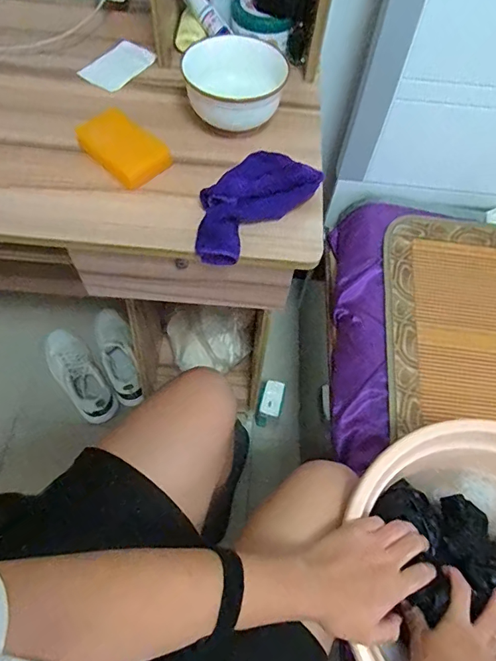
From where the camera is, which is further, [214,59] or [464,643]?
[214,59]

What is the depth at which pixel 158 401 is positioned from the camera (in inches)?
23.34

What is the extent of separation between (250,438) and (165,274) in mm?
689

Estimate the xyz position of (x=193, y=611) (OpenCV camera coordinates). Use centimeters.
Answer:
(-4.7, 24.4, 38.0)

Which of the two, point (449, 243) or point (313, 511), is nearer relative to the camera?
point (313, 511)

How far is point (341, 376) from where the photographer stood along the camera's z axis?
0.773m

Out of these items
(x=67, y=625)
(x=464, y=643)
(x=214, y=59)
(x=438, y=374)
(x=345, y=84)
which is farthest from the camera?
(x=345, y=84)

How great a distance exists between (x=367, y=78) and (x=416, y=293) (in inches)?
14.59

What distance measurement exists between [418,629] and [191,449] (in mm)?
329

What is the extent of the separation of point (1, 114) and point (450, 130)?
721 mm

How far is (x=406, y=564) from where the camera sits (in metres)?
0.485

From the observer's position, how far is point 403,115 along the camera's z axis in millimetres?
755

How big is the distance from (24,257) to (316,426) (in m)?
0.864

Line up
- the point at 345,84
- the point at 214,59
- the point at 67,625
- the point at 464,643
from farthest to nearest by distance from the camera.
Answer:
the point at 345,84 → the point at 214,59 → the point at 464,643 → the point at 67,625

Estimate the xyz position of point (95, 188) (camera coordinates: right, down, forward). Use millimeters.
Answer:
(-180, -167, 516)

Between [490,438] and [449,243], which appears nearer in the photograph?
[490,438]

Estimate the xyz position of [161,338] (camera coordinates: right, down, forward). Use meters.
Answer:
(-0.239, 0.023, 1.210)

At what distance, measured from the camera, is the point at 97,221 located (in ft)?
1.611

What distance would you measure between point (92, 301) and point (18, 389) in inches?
12.47

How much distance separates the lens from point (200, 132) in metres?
0.581

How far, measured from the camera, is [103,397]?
1.085m

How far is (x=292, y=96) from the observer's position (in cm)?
61.7

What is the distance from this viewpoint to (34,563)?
34.8 cm
